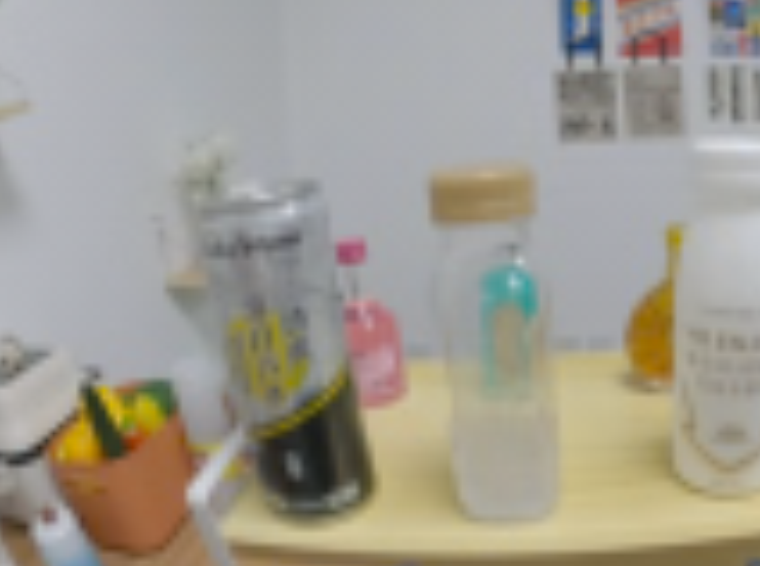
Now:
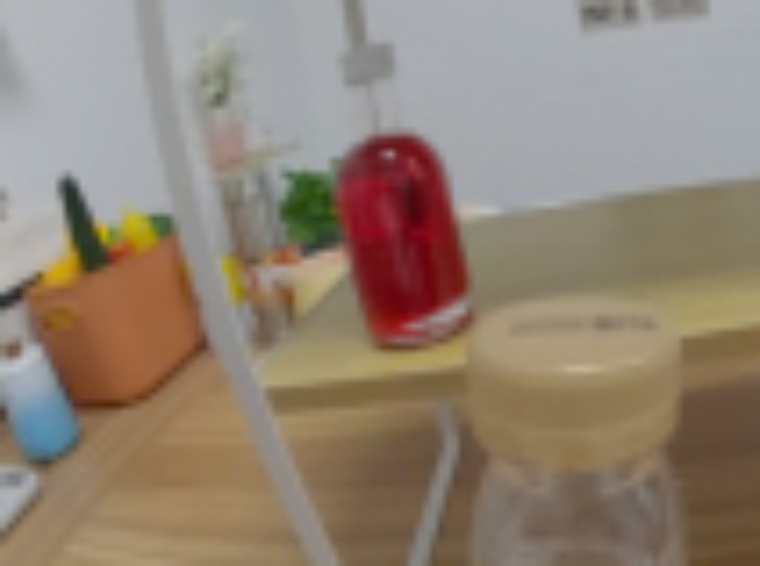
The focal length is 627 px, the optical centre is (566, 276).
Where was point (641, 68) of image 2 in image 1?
[613, 182]
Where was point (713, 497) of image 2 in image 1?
out of view
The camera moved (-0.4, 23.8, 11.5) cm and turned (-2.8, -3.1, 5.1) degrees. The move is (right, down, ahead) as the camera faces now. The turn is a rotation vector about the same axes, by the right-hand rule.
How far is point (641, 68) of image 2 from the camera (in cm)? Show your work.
Same point in image 1: (613, 182)
Lens distortion: too large to triangulate
Depth ≈ 190.6 cm
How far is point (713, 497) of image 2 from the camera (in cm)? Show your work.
Same point in image 1: out of view, so can't triangulate
Depth ≈ 33.6 cm
